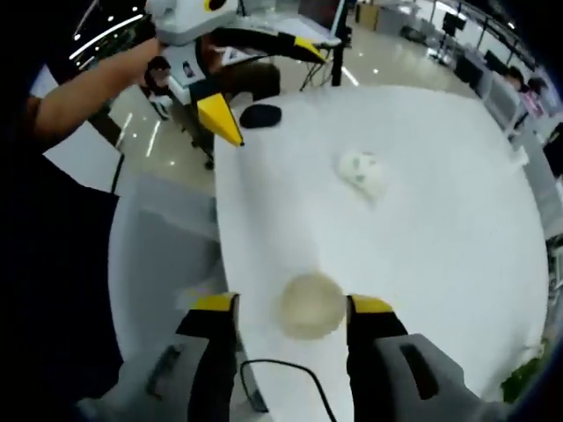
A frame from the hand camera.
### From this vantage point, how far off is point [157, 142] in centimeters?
148.7 cm

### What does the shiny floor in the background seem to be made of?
Polished tile

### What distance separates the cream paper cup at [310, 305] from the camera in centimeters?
17.0 cm

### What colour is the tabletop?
White

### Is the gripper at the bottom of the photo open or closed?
Open

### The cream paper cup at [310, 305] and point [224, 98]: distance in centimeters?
20.5 cm

